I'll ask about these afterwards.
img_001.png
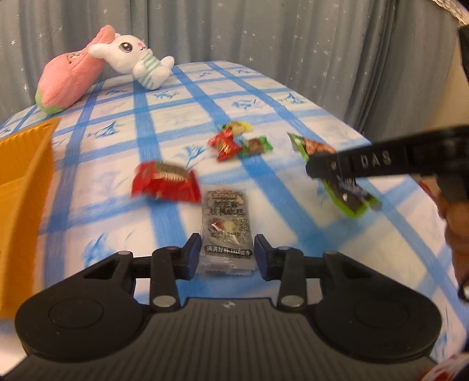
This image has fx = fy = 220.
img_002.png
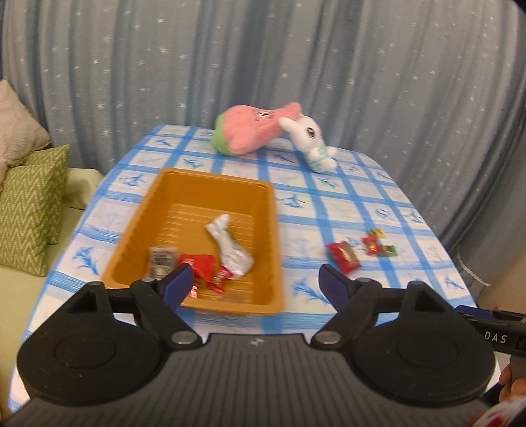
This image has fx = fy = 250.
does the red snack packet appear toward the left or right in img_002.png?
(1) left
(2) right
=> (2)
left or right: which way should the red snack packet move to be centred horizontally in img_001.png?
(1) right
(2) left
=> (1)
